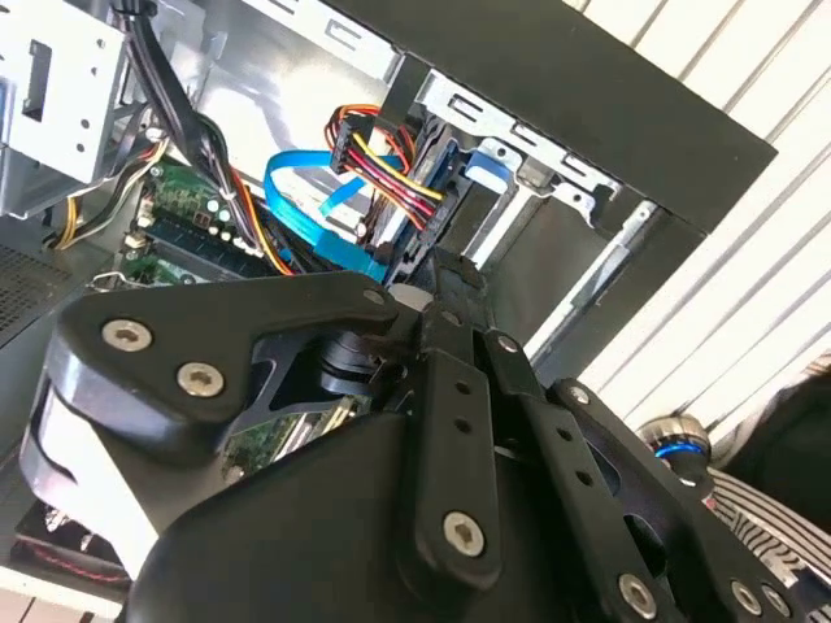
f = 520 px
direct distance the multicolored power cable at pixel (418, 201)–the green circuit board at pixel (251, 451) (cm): 35.5
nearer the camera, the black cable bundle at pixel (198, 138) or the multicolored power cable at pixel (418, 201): multicolored power cable
